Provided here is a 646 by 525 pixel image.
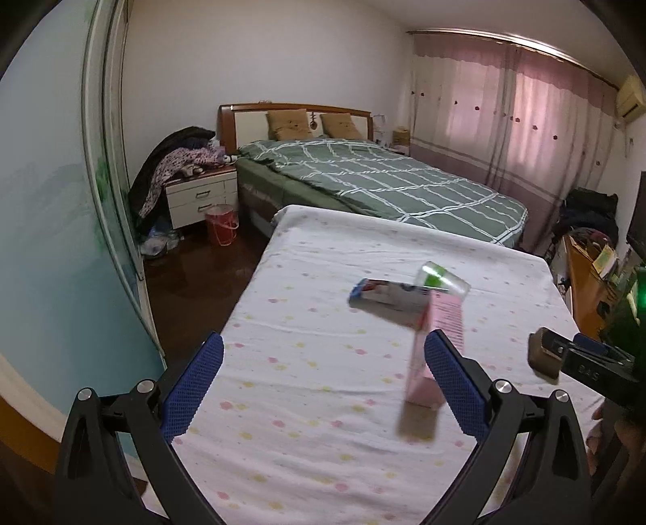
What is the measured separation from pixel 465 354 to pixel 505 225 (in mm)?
1304

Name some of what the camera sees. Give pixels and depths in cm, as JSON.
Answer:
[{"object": "nightstand", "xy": [202, 198], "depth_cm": 170.6}, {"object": "red bucket", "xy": [221, 224], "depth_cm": 168.9}, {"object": "carton", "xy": [447, 322], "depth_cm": 22.6}, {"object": "wrapper", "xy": [384, 295], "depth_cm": 30.2}, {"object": "cup", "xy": [442, 278], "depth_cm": 29.1}]

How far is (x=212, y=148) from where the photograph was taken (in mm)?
1678

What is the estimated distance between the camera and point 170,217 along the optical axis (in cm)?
161.3

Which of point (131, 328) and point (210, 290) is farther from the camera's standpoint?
point (210, 290)

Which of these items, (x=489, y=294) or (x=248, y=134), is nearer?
(x=489, y=294)

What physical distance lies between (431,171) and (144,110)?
8.617 feet

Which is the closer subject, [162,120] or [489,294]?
[489,294]

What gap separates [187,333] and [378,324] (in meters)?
1.152

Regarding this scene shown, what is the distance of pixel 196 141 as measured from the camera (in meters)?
1.539

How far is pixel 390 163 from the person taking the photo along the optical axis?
2086 millimetres

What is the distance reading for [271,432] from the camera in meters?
0.174

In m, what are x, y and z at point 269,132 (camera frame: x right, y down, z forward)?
(-0.486, -1.252, 2.069)

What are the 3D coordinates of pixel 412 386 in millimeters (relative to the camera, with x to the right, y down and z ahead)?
(85, 112, 201)

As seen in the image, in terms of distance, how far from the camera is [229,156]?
1.895m

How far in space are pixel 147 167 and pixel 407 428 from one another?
2095 mm

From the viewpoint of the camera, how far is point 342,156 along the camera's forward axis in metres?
2.081

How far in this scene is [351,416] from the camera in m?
0.192
